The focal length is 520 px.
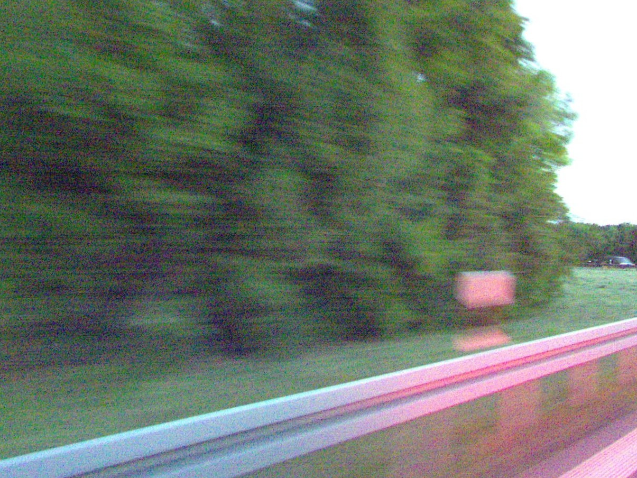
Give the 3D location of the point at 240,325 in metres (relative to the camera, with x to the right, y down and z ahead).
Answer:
(-1.24, 1.34, 8.41)

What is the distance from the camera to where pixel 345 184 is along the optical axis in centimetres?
878

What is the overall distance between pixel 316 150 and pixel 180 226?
7.90 feet

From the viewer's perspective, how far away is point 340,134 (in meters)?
8.85

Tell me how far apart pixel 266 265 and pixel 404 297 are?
2.97m

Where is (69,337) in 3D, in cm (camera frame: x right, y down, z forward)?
(-335, 127, 703)

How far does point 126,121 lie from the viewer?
7931 mm

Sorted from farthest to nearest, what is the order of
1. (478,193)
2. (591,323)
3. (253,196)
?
(478,193) > (591,323) > (253,196)

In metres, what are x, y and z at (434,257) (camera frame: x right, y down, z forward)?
(2.24, 0.34, 10.19)

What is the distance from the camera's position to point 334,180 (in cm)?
918

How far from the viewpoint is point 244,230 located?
8.15 m

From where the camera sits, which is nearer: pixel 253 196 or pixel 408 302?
pixel 253 196

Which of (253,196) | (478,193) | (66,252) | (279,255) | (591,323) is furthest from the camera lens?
(478,193)

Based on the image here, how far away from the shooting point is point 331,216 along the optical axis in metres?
9.25

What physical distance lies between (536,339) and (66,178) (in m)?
9.09

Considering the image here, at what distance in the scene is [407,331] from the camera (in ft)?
36.6

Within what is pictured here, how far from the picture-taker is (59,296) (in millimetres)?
7372

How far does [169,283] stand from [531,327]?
27.5 ft

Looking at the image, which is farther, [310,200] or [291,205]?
[310,200]

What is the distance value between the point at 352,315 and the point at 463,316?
3.89m

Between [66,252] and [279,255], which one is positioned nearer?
[66,252]

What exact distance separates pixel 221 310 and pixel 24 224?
2.83 m

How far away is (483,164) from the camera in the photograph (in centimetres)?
1296
